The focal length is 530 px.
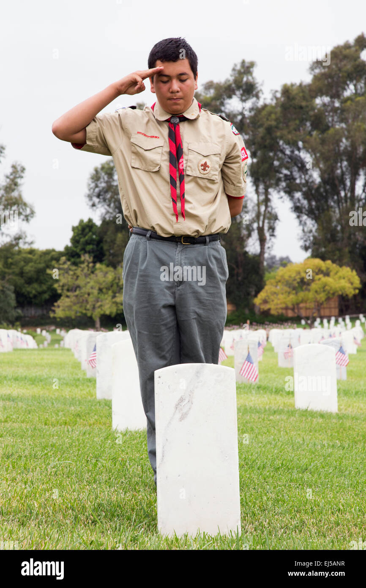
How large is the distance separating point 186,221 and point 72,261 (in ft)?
149

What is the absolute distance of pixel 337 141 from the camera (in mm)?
39875

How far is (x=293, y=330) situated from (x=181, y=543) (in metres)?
17.8

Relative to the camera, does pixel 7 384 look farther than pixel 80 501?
Yes

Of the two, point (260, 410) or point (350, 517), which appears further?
point (260, 410)

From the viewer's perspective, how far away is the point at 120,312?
127 ft

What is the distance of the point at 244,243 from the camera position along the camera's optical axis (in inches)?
1644

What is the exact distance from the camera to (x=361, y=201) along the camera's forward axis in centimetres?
4247

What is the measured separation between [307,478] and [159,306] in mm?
1807

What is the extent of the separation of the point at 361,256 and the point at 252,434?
40834 mm

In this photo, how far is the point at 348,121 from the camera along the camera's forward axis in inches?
1599

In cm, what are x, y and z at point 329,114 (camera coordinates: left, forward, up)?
(-1170, 4247, 1436)

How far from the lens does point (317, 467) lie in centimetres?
410

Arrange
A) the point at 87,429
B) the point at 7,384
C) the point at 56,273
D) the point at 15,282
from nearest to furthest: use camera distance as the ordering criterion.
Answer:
the point at 87,429
the point at 7,384
the point at 56,273
the point at 15,282

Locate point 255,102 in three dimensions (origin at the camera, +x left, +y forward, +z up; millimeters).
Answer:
(-5781, 42406, 15253)

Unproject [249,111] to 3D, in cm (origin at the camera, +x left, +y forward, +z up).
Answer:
(-535, 4247, 1460)

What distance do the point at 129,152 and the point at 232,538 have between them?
2129 mm

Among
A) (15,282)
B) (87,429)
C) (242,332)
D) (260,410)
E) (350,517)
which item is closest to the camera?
(350,517)

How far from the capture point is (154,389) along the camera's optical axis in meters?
2.95

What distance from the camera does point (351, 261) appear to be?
4156cm

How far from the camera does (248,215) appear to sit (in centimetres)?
4116

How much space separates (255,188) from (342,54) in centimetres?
1203
